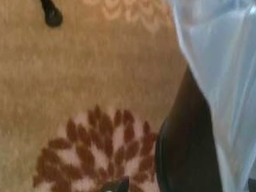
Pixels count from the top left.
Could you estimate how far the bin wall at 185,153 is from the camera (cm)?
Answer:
36
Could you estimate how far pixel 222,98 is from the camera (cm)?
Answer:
23
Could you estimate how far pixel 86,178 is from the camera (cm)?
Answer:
40
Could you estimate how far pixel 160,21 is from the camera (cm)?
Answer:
63
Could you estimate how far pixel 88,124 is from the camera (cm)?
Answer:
45
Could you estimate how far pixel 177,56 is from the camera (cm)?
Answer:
58
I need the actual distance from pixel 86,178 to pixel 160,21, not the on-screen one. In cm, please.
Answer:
35
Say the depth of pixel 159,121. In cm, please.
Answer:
48
